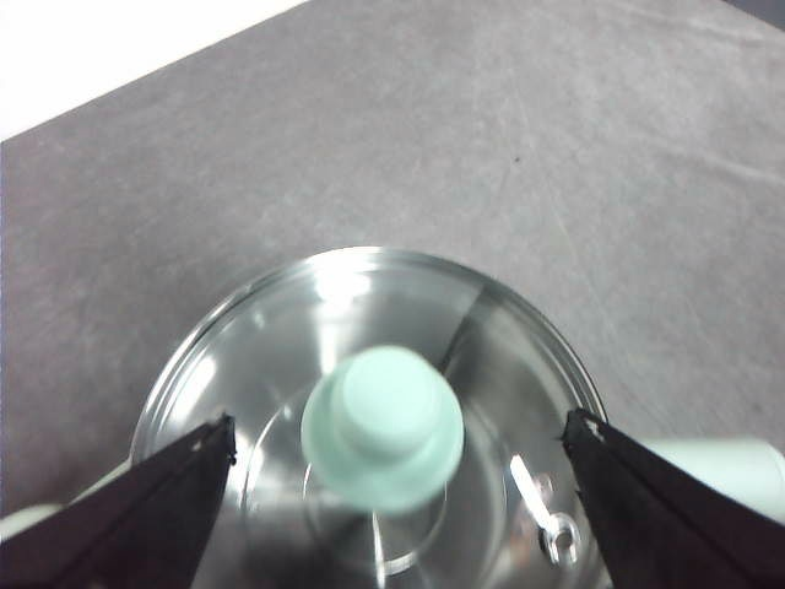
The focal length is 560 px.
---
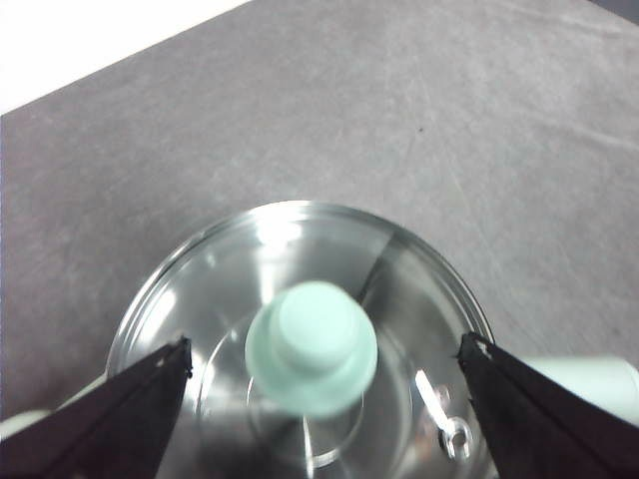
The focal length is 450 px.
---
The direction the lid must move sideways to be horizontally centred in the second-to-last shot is right.
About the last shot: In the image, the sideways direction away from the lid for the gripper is right.
